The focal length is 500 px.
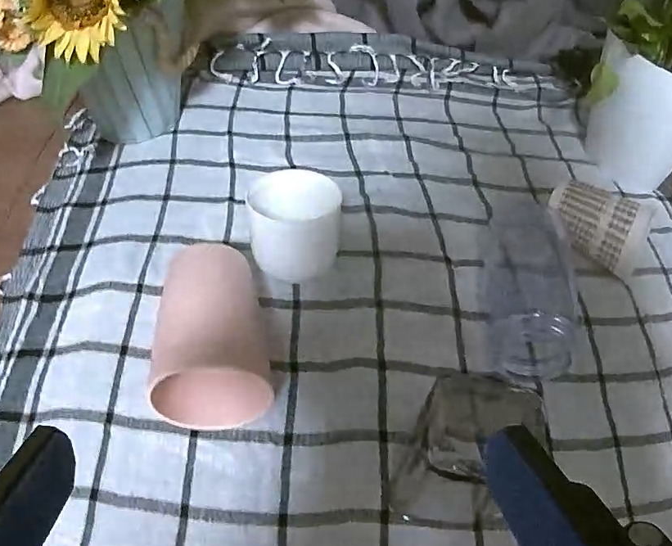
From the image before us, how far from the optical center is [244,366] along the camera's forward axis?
26.8cm

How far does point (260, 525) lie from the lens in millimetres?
269

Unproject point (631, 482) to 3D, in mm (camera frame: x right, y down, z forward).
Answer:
(216, 145, 292)

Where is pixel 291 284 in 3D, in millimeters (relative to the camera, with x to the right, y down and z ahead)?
(-34, 9, 386)

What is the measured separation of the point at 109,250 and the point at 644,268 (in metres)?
0.495

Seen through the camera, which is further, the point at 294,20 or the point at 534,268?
the point at 294,20

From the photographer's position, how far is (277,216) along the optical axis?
0.377 m

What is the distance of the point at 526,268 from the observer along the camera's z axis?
33.2 centimetres

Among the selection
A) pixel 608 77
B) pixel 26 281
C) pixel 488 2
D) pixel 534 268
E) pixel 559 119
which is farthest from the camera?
pixel 559 119

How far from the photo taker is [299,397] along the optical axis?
32.6 cm

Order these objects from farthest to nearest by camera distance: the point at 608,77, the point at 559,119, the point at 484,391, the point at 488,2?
the point at 559,119
the point at 488,2
the point at 608,77
the point at 484,391

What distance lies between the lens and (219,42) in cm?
56.1

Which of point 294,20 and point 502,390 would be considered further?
point 294,20

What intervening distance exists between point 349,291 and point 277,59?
0.342 meters

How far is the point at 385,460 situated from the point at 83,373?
217 mm

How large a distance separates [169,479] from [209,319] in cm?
10.5

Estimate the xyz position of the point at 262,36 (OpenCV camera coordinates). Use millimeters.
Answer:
(-84, -290, 564)

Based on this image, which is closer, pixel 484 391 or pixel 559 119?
pixel 484 391

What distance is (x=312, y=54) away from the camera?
1.883 feet

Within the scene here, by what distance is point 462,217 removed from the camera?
0.448 meters

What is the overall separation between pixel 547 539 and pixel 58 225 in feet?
1.483

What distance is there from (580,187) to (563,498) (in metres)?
0.391

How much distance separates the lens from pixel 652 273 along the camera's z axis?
1.388 feet
